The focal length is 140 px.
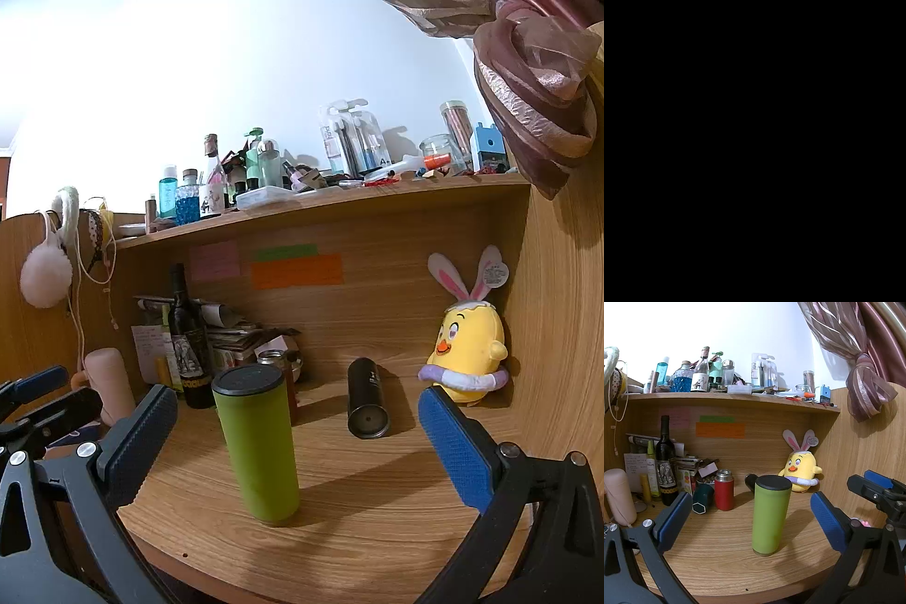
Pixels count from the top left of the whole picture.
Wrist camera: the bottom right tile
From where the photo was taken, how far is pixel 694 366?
18.38 inches

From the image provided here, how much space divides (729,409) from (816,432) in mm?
407

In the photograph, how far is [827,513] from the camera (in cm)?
7.9

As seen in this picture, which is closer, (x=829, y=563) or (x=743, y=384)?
(x=829, y=563)

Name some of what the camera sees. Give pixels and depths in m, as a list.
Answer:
- green cup [770, 516]: 0.230 m

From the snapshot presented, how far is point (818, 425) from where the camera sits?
0.607 meters

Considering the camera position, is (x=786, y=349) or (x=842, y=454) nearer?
(x=842, y=454)

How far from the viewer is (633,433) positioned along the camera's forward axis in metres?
0.402

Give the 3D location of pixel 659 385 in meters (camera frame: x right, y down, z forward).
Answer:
(-0.343, -0.247, 0.386)

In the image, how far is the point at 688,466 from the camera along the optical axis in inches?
18.62

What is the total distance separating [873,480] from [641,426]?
77.9 cm

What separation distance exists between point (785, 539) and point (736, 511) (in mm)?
190

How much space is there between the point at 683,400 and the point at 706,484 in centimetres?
28.6

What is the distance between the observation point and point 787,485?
0.229m

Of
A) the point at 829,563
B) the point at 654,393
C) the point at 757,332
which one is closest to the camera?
the point at 829,563

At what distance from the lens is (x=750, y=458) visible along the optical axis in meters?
0.651

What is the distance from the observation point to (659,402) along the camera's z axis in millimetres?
387

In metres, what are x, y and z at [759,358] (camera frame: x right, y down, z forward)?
(0.021, -0.405, 0.517)
